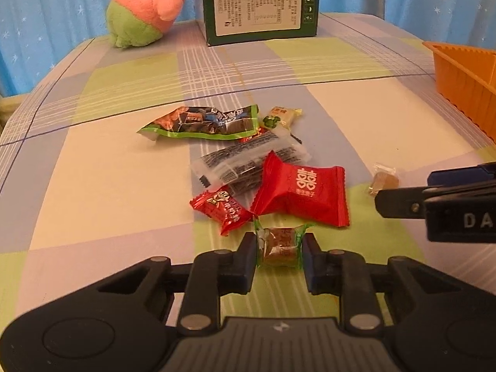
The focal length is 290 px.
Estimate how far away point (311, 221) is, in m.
0.20
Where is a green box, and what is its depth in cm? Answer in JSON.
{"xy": [250, 4], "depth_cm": 41.7}
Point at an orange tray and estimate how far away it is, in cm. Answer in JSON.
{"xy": [478, 80], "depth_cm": 25.9}
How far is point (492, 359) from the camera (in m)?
0.04
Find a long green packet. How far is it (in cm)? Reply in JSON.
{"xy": [194, 122], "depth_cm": 24.6}
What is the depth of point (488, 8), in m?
0.69
